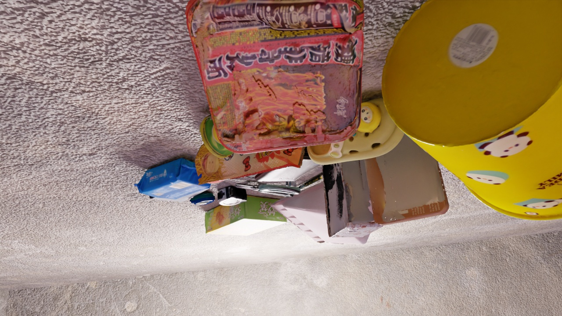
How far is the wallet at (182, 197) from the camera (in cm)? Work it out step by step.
Edge pixels: (150, 198), (208, 189)
Real span parallel to the image plane ≈ 14.3 cm
Span in pixels = √((208 - 150)² + (198 - 189)²) = 59 px
Focal length ≈ 400 px
Depth = focal length × real span / span in pixels = 400 × 14.3 / 59 = 96.9 cm
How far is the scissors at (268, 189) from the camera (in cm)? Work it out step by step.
Edge pixels: (235, 185), (299, 192)
Real span parallel to the image plane ≈ 16.2 cm
Span in pixels = √((299 - 235)² + (192 - 185)²) = 64 px
Depth = focal length × real span / span in pixels = 400 × 16.2 / 64 = 101.2 cm
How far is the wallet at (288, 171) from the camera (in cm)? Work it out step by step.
Edge pixels: (256, 180), (307, 153)
Real span parallel to the image plane ≈ 11.1 cm
Span in pixels = √((307 - 256)² + (180 - 153)²) = 58 px
Depth = focal length × real span / span in pixels = 400 × 11.1 / 58 = 76.6 cm
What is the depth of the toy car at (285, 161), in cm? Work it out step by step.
Edge pixels: (251, 157), (305, 151)
Real span parallel to the image plane ≈ 10.9 cm
Span in pixels = √((305 - 251)² + (157 - 151)²) = 54 px
Depth = focal length × real span / span in pixels = 400 × 10.9 / 54 = 80.7 cm
